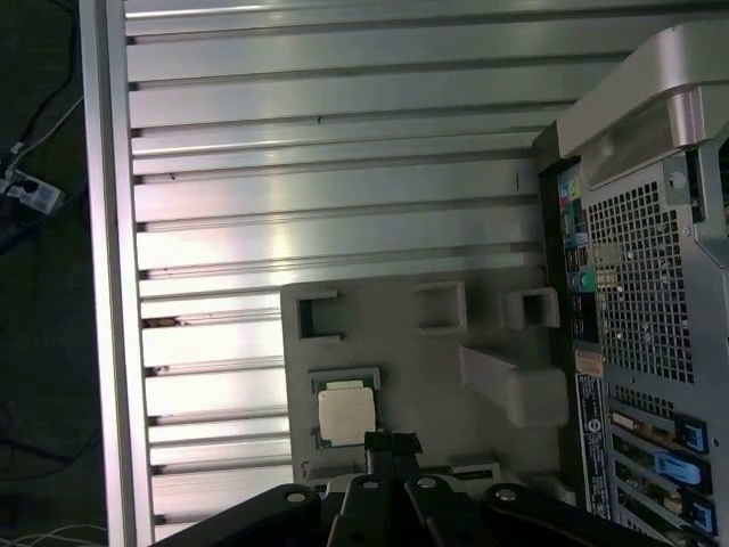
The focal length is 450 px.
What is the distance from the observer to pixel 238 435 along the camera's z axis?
1.197 ft

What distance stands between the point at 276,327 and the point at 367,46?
0.815ft

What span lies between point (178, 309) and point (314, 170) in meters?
0.160

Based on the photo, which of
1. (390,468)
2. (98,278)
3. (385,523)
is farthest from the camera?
(98,278)

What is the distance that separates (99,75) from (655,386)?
46.8cm

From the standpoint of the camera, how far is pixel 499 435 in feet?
1.191

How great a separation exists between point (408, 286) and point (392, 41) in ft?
0.684

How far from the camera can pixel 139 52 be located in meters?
0.373

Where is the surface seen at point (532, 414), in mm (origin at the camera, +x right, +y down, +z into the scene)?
(85, 68, 226)

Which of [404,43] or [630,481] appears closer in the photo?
[630,481]

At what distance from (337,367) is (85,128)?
28.8 centimetres

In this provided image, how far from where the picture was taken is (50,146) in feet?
3.880

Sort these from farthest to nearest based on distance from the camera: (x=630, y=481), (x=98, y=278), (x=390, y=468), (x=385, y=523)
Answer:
(x=98, y=278), (x=630, y=481), (x=390, y=468), (x=385, y=523)

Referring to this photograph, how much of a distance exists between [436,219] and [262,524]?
0.309 meters

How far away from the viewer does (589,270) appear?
323 mm

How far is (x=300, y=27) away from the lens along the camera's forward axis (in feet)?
1.241

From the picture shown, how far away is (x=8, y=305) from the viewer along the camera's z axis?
3.784ft

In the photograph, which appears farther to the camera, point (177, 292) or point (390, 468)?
point (177, 292)

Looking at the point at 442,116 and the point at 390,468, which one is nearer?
the point at 390,468

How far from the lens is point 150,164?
0.371 metres

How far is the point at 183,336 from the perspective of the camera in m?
0.367

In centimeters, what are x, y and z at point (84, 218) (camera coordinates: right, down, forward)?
(-73.3, -16.0, 117.0)

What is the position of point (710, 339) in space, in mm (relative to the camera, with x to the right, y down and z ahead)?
(169, 29, 217)
